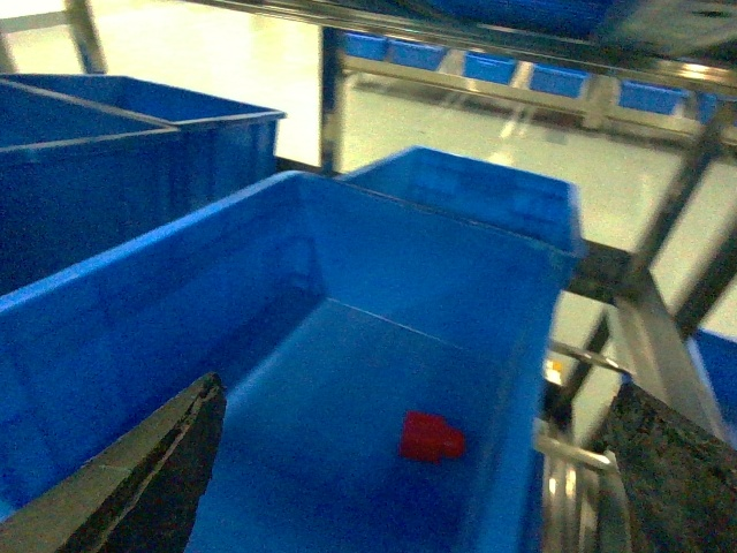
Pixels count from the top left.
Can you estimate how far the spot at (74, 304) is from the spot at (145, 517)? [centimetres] 30 centimetres
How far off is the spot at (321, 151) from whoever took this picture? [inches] 39 inches
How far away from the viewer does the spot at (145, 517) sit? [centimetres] 7 centimetres
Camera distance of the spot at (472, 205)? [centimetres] 93 centimetres
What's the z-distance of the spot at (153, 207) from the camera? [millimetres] 727 millimetres
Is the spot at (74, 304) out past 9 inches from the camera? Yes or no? yes
